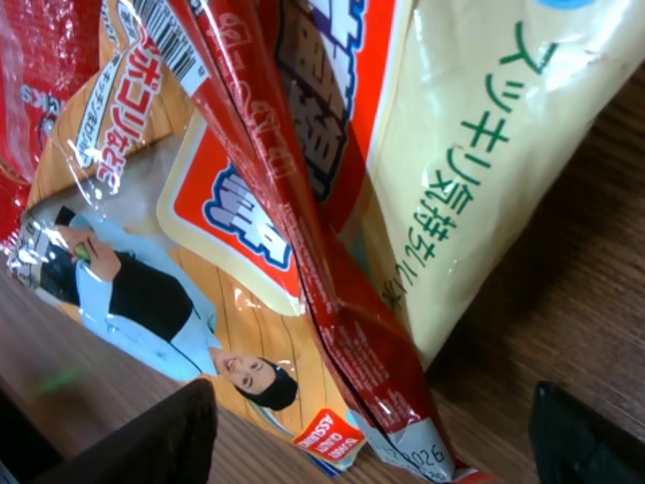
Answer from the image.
Relative to the hand, does the red pouch seen at x=206, y=32 fall on the left or right?
Answer: To center on the red pouch seen at x=206, y=32, the arm must translate left.
Along the approach direction, how far must the gripper still advance to reach the red pouch seen at x=206, y=32?
Answer: The forward distance from the fingertips along the approach axis to the red pouch seen at x=206, y=32 is 12 mm.
Point the gripper at the red pouch seen at x=206, y=32: going by the camera picture, up or down?
Answer: Aiming the end effector at the red pouch seen at x=206, y=32 requires, in the camera image, a move up.
